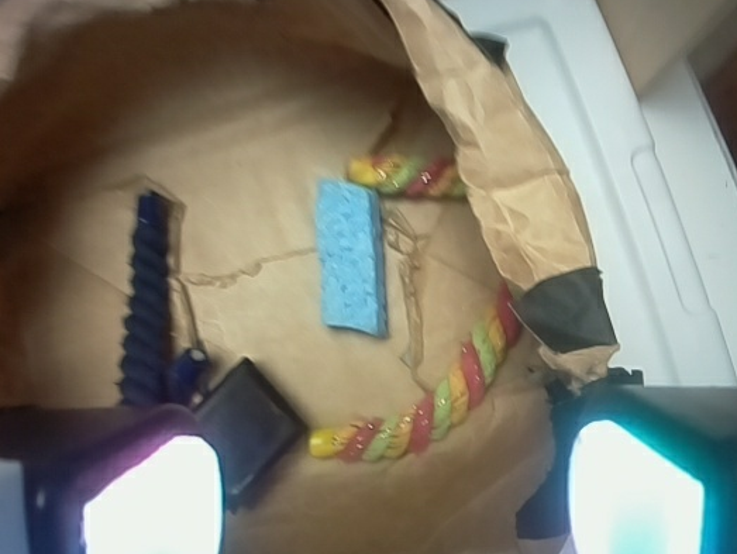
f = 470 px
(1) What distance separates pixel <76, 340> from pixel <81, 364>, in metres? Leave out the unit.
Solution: 0.012
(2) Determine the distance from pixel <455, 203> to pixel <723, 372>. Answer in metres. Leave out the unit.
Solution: 0.150
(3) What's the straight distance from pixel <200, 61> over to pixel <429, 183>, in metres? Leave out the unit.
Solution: 0.120
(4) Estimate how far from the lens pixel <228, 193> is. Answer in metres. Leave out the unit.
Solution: 0.233
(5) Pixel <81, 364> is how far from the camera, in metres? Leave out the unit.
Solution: 0.227
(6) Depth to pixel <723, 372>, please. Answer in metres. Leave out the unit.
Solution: 0.207
